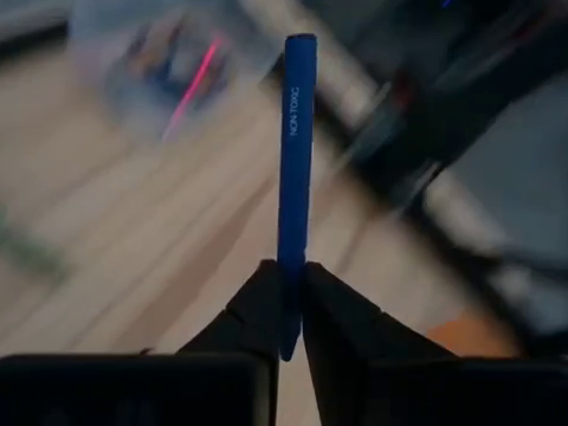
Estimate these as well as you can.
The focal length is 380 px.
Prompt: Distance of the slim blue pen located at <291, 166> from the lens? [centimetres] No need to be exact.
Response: The camera is 9 centimetres from the slim blue pen located at <291, 166>.

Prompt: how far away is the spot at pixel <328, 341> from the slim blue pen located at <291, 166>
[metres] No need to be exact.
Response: About 0.04 metres apart.

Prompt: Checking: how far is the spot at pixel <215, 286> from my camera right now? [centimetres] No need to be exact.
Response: 36 centimetres from the camera.

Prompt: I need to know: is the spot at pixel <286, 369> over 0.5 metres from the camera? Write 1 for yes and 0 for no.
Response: 0

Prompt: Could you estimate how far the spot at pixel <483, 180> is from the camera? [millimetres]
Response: I'd estimate 2662 millimetres.

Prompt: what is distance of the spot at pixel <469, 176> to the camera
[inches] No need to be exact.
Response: It's 106 inches away.

